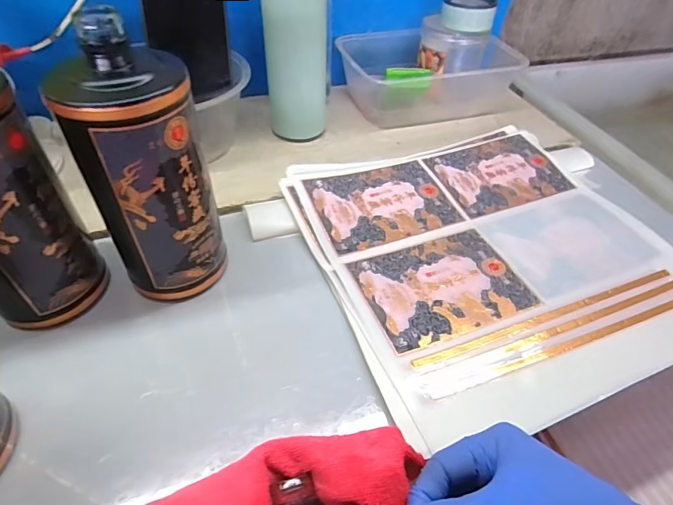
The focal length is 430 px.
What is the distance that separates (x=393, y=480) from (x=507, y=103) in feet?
1.685

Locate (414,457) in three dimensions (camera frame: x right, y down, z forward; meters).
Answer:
(0.045, 0.120, 0.251)

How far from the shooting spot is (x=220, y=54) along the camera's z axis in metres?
0.423

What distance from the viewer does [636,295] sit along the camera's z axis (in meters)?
0.364

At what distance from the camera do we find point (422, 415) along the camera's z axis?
0.916 feet

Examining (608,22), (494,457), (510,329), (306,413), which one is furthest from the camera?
(608,22)

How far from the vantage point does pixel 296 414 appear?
28.8 centimetres

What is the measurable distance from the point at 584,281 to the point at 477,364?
0.445 feet

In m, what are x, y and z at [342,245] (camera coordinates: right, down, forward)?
(0.006, -0.006, 0.385)

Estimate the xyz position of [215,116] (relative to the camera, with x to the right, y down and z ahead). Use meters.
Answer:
(-0.129, -0.145, 0.460)

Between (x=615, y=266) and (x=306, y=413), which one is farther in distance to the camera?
(x=615, y=266)

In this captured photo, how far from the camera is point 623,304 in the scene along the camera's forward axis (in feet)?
1.171

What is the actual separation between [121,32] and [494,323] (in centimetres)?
31.5

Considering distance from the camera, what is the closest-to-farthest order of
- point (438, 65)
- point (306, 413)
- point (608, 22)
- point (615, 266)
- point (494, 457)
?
1. point (494, 457)
2. point (306, 413)
3. point (615, 266)
4. point (438, 65)
5. point (608, 22)

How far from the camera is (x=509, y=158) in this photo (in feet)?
1.588

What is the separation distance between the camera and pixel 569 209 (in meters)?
0.431

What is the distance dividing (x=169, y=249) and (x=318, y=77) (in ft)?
0.874

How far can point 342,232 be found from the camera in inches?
15.50

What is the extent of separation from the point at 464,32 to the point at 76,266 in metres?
0.496

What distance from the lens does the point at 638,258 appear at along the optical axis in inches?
15.37

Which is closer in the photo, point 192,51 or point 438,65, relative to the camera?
point 192,51

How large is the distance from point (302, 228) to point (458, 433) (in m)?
0.211
